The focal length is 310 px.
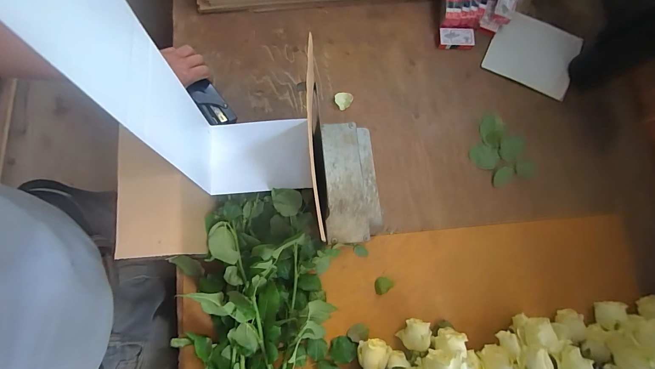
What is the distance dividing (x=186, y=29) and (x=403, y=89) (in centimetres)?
45.8

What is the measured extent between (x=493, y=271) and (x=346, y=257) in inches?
10.26

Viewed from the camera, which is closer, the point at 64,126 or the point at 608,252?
the point at 608,252

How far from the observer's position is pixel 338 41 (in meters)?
0.63

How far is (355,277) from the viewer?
53.9cm

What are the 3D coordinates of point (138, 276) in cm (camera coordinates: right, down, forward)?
(-31.6, 15.3, 51.4)

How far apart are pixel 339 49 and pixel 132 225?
19.44 inches

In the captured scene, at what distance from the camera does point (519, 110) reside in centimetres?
59.4

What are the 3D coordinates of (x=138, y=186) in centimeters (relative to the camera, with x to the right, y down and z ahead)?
(-20.6, 0.2, 33.5)

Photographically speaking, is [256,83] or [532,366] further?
[256,83]

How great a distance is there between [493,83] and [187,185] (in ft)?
1.93

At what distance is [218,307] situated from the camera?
44.7 centimetres

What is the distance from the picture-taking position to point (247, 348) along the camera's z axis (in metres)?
0.45

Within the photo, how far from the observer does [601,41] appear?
0.55m

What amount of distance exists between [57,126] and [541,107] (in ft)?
6.12

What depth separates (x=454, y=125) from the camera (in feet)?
1.93

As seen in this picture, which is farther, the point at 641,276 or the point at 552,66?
the point at 552,66

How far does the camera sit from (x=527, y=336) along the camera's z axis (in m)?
0.45

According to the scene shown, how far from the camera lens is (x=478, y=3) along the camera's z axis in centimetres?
61.0

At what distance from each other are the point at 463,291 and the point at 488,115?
33.0 cm

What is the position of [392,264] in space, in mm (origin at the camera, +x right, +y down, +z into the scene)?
(115, 142, 544)

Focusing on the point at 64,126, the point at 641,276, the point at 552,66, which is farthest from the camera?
the point at 64,126

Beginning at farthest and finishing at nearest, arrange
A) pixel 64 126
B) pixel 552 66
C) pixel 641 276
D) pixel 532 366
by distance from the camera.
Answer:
pixel 64 126 > pixel 552 66 > pixel 641 276 > pixel 532 366
